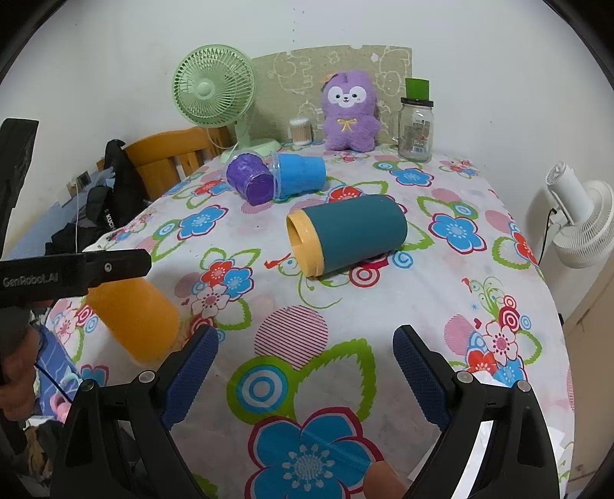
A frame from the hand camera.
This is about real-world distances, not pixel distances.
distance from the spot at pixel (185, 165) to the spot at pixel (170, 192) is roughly 377 mm
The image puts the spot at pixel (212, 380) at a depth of 157 mm.
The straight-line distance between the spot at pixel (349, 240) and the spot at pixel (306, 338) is 90 mm.
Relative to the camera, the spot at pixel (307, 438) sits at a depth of 121 mm.
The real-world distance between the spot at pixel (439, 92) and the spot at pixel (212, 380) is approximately 713 mm.
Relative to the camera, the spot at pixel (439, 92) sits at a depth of 411 mm.
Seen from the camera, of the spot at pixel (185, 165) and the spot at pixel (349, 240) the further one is the spot at pixel (185, 165).
